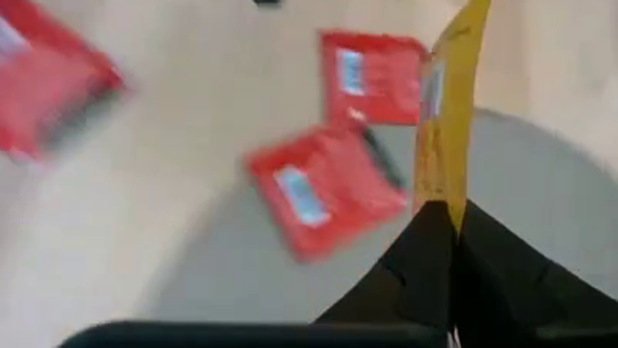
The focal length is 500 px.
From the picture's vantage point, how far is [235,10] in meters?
0.316

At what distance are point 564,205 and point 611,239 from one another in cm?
4.0

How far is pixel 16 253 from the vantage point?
0.246 meters

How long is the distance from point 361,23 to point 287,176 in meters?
0.125

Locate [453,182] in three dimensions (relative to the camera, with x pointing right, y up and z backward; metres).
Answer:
(0.028, -0.002, -0.093)

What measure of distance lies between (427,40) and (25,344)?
280mm

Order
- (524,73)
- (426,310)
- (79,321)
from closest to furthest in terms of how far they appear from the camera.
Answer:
(426,310) → (79,321) → (524,73)

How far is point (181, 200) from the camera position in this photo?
0.881 ft

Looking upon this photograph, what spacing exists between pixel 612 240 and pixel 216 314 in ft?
0.836

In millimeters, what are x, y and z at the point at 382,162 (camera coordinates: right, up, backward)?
(45, 7, -297)

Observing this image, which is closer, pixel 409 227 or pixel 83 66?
pixel 409 227

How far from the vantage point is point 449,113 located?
9.8cm

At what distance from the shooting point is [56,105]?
0.876ft

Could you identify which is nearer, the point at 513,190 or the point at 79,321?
the point at 79,321

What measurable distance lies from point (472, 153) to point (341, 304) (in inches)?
10.69

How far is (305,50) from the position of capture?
12.43 inches

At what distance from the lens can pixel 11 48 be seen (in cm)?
27.2

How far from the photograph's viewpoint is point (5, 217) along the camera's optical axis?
0.822ft

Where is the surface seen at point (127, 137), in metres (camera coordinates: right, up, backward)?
(-0.092, 0.019, -0.274)

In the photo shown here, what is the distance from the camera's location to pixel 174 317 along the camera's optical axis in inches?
9.77

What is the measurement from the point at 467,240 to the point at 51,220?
0.225 m

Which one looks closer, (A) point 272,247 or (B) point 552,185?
(A) point 272,247

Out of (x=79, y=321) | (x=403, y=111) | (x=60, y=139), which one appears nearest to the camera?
(x=79, y=321)
